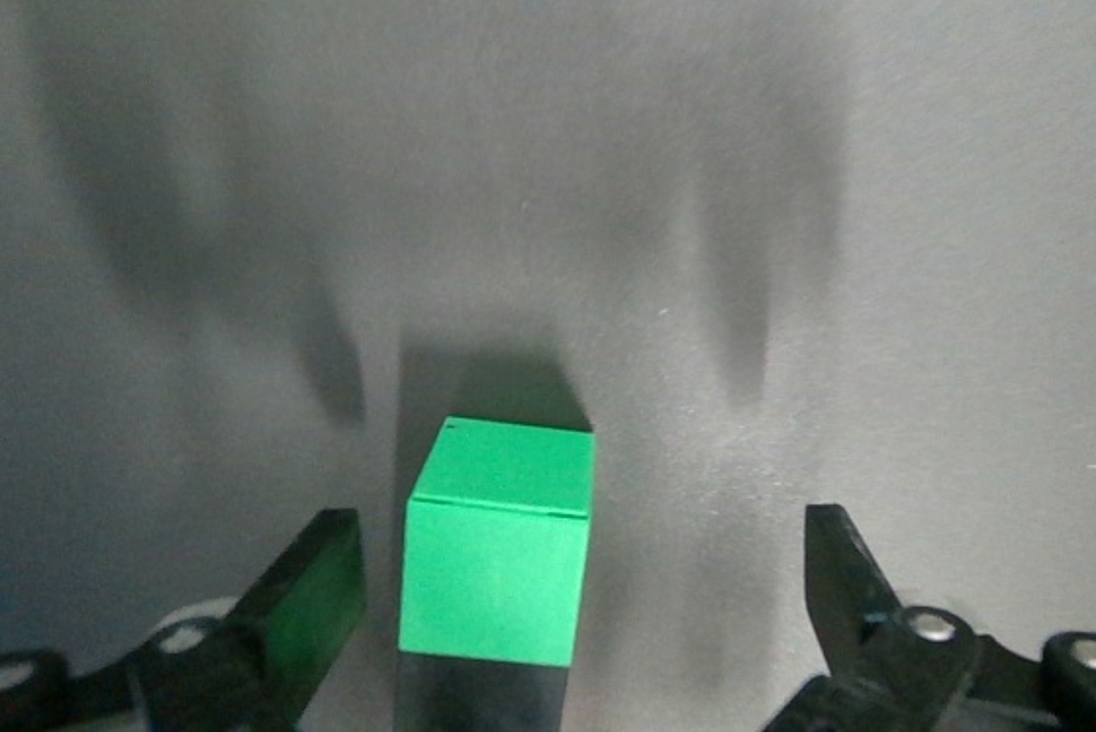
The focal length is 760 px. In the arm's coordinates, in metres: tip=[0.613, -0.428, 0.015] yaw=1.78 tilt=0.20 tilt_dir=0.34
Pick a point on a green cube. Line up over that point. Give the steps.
Green cube: pixel (498, 540)
Spot straight below the gripper: (585, 557)
Offset right in the picture ~ -0.015 m
Offset up in the picture ~ 0.019 m
Picture right, in the arm's axes = (cos(yaw), sin(yaw)) = (cos(1.78), sin(1.78)) = (-0.208, 0.978)
Picture up, in the arm's axes = (-sin(yaw), cos(yaw)) = (-0.978, -0.208)
Move = offset right * picture right + offset up * picture up = -0.015 * (-0.208, 0.978) + 0.019 * (-0.978, -0.208) = (-0.015, -0.019) m
Target = tip + move = (0.613, -0.428) + (-0.015, -0.019) = (0.598, -0.447) m
Length of the move = sqrt((-0.015)**2 + (-0.019)**2) = 0.024 m
Lined up before the move (within 0.02 m)? 0.024 >= 0.02, so no
